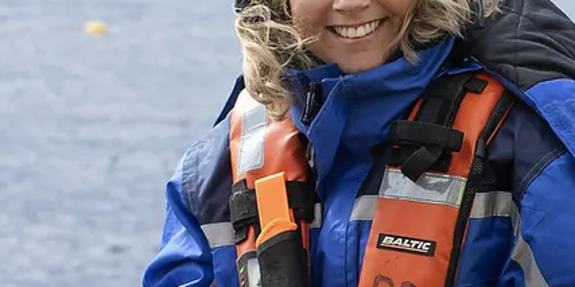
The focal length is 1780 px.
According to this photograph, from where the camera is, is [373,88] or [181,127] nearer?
[373,88]

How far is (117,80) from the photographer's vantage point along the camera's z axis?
21661 millimetres

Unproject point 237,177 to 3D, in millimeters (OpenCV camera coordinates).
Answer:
(-98, 66, 3502)

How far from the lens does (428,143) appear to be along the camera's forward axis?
3.25 meters

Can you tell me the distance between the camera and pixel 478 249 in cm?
326

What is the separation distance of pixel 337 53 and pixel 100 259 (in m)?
9.54

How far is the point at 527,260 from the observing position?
10.4 feet

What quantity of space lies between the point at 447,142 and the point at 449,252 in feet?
0.66

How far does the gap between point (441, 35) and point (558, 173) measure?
38 cm

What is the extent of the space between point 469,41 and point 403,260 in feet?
1.45

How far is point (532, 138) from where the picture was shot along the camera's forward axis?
3187mm

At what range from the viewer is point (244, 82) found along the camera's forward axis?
361 cm

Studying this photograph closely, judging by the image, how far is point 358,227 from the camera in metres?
3.34

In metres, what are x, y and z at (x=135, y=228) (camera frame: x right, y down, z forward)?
(-1.18, 0.66, 13.80)

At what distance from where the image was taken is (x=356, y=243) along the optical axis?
11.0ft

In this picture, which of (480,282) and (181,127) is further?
(181,127)

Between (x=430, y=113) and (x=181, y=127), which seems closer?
(x=430, y=113)

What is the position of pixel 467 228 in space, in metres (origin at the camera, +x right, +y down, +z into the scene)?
(0.33, 0.15, 3.25)

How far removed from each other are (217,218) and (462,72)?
1.91 ft

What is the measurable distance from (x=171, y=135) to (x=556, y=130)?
1491cm

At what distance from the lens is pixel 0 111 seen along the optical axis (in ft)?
63.2
